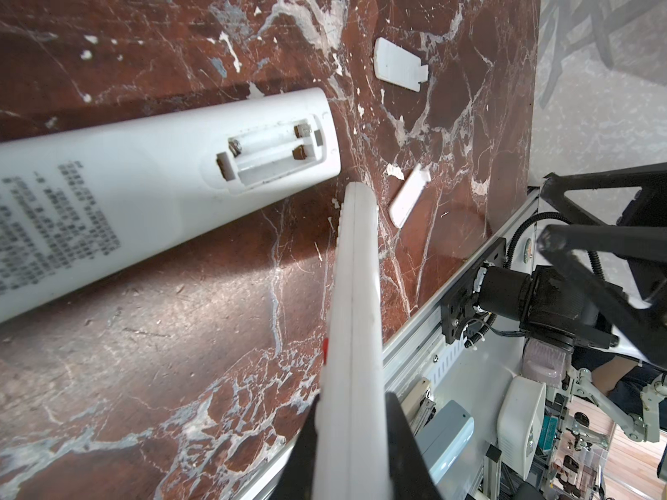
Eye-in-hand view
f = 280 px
The depth of the point at (557, 356) is 68.4 cm.
The straight-line distance between the point at (337, 416) and the point at (347, 348) is 1.7 cm.
The point at (119, 134) and the point at (347, 141) are 13.5 cm apart.
